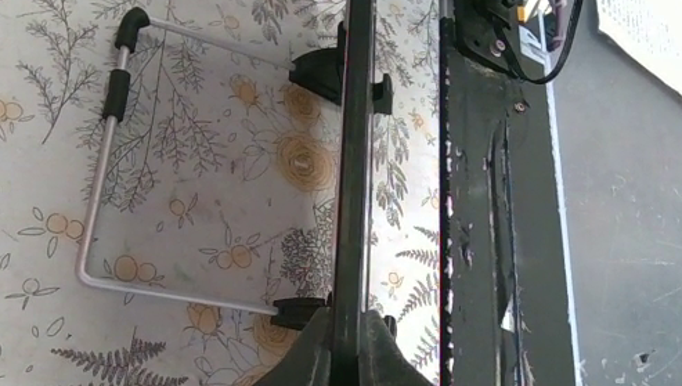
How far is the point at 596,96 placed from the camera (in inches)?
23.31

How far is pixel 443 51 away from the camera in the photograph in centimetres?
48.5

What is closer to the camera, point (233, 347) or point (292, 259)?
point (233, 347)

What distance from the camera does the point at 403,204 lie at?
1.305 ft

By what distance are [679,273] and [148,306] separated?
0.502 metres

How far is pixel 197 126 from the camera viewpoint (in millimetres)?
335

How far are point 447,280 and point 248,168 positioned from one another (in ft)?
0.498

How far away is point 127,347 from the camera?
270 mm

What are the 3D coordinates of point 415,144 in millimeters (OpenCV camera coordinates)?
(53, -34, 426)

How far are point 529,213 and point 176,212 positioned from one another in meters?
0.280

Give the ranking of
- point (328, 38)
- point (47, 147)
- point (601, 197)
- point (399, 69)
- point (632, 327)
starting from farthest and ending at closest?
point (601, 197) > point (632, 327) > point (399, 69) > point (328, 38) > point (47, 147)

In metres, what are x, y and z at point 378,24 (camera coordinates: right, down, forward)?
(0.028, -0.125, 0.454)

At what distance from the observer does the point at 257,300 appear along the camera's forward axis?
1.029 feet

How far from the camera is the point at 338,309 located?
115mm

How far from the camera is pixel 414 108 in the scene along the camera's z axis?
1.447ft

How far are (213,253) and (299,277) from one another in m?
0.051

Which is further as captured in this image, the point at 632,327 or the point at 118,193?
the point at 632,327

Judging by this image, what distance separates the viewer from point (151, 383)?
0.270 metres

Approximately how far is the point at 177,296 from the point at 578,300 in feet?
1.041

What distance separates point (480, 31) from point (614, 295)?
0.249m

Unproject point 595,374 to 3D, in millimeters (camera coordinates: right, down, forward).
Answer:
(194, 138, 437)

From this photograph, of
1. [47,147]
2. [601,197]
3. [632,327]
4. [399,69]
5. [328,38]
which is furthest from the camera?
[601,197]
